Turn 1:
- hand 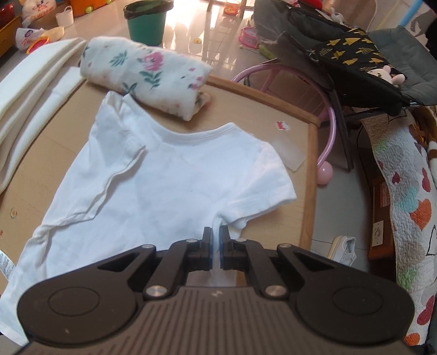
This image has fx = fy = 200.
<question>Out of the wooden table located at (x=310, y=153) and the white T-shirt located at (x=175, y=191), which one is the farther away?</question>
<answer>The wooden table is the farther one.</answer>
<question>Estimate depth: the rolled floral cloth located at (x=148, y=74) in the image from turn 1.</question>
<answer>About 18.6 cm.</answer>
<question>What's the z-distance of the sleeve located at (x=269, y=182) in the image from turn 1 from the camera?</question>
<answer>Approximately 17.0 cm.</answer>
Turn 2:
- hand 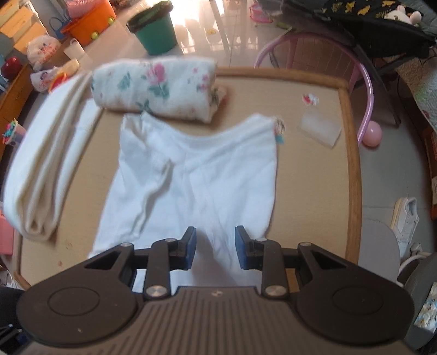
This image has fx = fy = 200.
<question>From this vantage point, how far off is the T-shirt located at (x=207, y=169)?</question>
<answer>19.2 cm or so.</answer>
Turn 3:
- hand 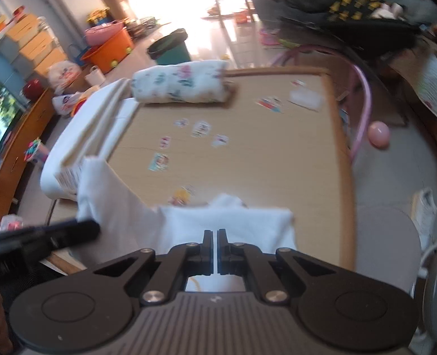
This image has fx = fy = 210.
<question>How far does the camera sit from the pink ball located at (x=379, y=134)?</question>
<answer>Roughly 62.3 cm.</answer>
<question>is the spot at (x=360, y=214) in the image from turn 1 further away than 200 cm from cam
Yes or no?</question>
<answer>no</answer>
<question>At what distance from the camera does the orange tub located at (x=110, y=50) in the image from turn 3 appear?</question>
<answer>About 159.5 cm from the camera.</answer>
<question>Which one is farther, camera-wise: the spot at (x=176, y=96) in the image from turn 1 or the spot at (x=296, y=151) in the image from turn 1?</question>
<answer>That's the spot at (x=296, y=151) in the image from turn 1.</answer>
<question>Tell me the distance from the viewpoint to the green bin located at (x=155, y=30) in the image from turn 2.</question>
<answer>Estimated at 80.5 cm.</answer>
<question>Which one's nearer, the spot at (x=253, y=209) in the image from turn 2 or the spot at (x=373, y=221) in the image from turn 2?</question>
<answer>The spot at (x=253, y=209) in the image from turn 2, I think.</answer>
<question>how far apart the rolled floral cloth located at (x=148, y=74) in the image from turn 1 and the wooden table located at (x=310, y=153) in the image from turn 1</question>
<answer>Just about 21.9 cm.</answer>
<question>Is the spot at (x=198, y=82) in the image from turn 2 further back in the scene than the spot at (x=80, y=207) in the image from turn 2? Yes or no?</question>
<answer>no</answer>
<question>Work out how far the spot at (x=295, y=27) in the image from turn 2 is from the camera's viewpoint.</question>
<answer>About 36.9 cm from the camera.</answer>
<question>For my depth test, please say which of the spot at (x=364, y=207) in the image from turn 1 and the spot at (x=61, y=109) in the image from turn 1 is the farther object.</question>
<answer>The spot at (x=364, y=207) in the image from turn 1 is farther.</answer>
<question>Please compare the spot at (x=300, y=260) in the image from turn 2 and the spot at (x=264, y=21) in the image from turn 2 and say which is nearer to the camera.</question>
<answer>It looks like the spot at (x=300, y=260) in the image from turn 2 is nearer.</answer>
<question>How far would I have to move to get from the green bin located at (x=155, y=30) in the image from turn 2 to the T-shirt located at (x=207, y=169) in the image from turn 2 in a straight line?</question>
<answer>Roughly 104.6 cm.</answer>
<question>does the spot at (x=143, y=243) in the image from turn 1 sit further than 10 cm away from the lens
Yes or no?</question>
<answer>yes</answer>
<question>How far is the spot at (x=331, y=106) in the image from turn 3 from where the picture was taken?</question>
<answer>Close to 25.6 cm.</answer>
